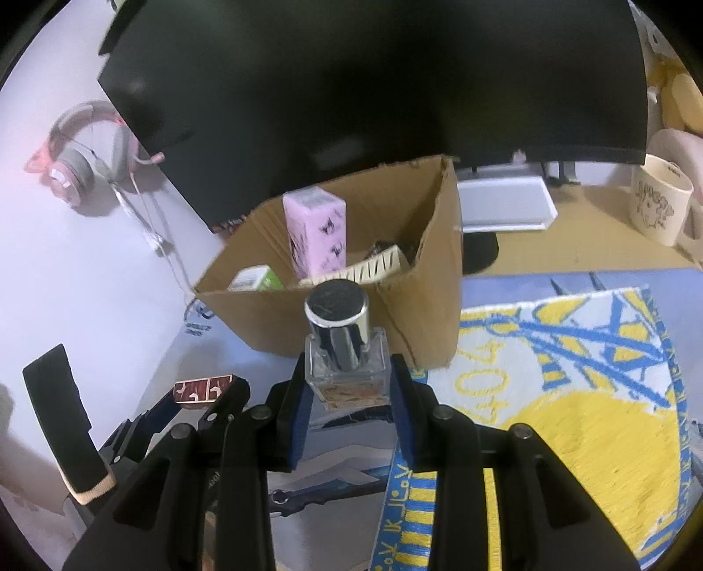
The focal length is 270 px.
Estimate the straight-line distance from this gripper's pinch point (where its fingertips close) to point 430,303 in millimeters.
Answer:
55

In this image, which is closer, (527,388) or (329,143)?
(527,388)

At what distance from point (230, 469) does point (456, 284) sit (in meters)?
0.187

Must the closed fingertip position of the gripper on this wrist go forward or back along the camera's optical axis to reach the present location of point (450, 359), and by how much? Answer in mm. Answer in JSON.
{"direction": "forward", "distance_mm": 58}

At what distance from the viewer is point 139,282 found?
377 mm

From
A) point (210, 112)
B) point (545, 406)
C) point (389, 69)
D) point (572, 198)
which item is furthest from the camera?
point (572, 198)

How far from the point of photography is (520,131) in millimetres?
177

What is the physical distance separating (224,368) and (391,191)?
279 mm

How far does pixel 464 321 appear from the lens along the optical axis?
21.8 cm

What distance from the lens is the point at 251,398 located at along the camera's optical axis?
0.824 ft

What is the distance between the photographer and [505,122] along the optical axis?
0.176 metres

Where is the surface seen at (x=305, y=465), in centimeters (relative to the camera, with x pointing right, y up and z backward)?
(-3.6, -13.9, -18.4)

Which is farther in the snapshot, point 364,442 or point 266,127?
point 266,127

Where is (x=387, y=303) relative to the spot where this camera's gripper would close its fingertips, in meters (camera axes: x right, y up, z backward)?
(0.017, 0.031, -0.007)

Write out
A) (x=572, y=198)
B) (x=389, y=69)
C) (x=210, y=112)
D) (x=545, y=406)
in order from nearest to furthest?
(x=545, y=406) → (x=389, y=69) → (x=210, y=112) → (x=572, y=198)

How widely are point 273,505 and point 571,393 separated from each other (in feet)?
0.796

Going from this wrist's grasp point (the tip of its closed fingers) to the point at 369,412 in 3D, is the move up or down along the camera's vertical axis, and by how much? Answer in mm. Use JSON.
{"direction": "down", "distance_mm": 58}

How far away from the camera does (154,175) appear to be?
39.0 centimetres

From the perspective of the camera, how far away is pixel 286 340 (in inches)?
8.92

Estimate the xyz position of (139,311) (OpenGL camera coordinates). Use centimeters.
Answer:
(-37.6, -3.4, -37.5)

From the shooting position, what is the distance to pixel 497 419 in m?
0.152

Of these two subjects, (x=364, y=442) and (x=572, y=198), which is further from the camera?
(x=572, y=198)

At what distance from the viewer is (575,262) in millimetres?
204

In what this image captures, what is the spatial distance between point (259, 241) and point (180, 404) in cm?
21.3

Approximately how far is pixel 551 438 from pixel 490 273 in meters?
0.168

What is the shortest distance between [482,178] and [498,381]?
20.3 cm

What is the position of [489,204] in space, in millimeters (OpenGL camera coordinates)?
(150, 95, -255)
